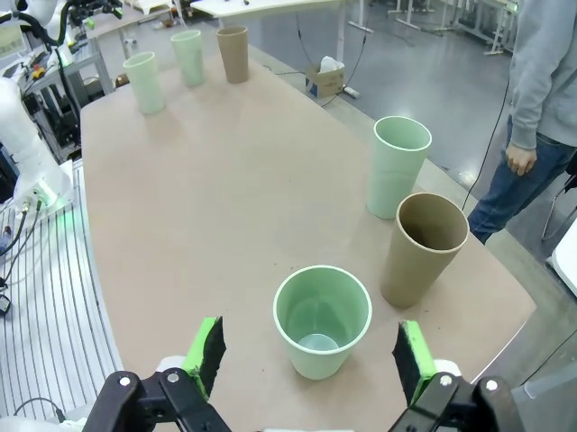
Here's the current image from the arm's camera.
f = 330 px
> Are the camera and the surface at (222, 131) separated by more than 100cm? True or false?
false
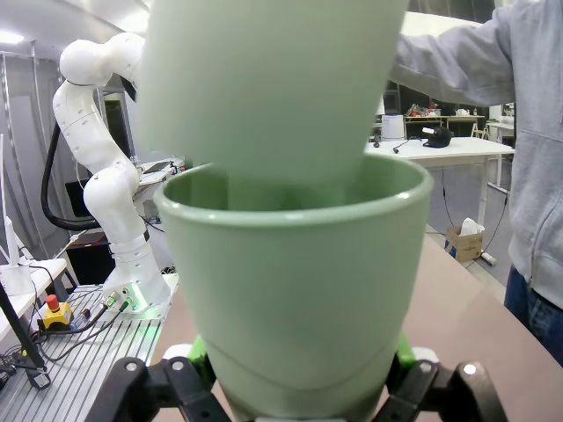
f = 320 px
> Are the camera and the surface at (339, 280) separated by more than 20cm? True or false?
false
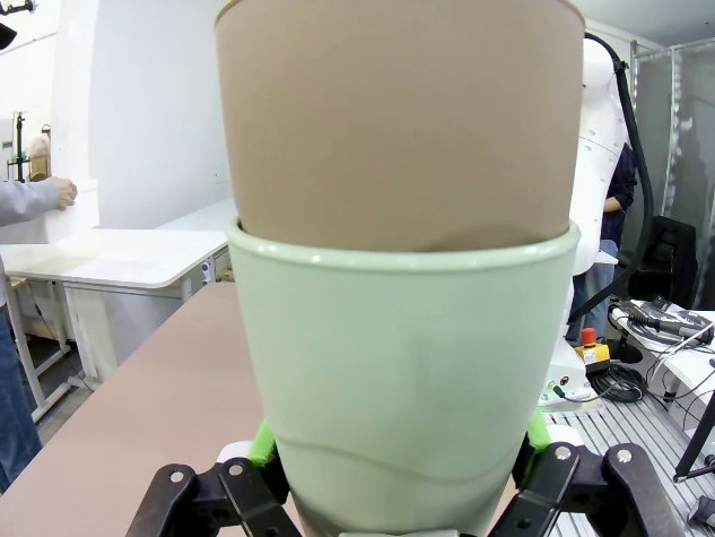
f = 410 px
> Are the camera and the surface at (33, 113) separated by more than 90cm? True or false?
true
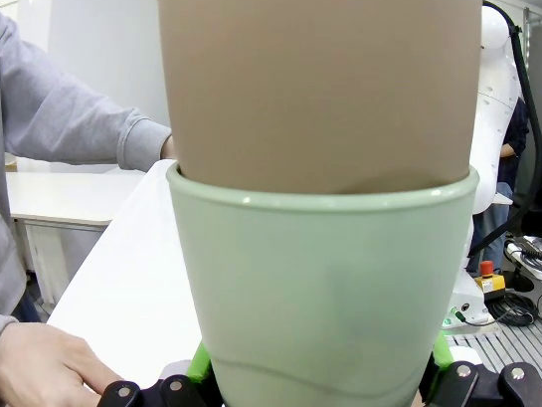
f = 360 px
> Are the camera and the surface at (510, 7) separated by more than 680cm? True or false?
false
